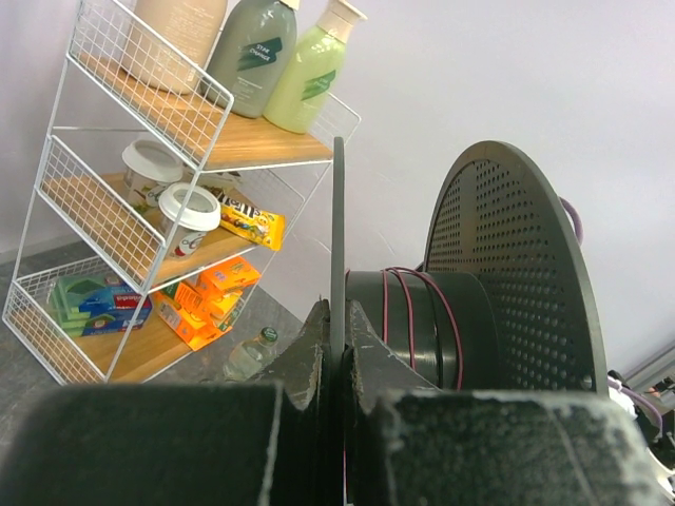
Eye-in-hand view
what is distance of pixel (90, 148) to the camera
Roughly is fine. -> ~67cm.
How far from the camera would you say pixel (347, 264) is? Roughly is fine. -> ~93cm.
For pixel (262, 232) and pixel (276, 305), whose distance to the camera is larger? -> Pixel (276, 305).
Camera distance of pixel (233, 79)? Roughly is fine. -> ~50cm.
Guess how far pixel (292, 335) is from the lens. Roughly is fine. -> ~91cm.
I want to know how far pixel (286, 175) is from the camera. Roughly is fine. -> ~92cm.
From pixel (292, 335), how far is pixel (286, 175)? Roughly is fine. -> ~35cm.
